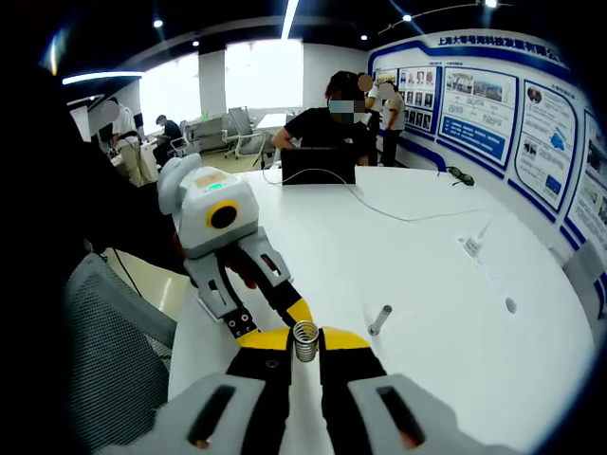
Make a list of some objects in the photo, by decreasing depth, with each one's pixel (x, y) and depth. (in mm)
gray mesh chair: [181, 146]; 3076 mm
gray mesh chair: [240, 118]; 2026 mm
sunglasses: [465, 178]; 695 mm
black laptop: [335, 165]; 568 mm
silver metal cylinder: [374, 329]; 227 mm

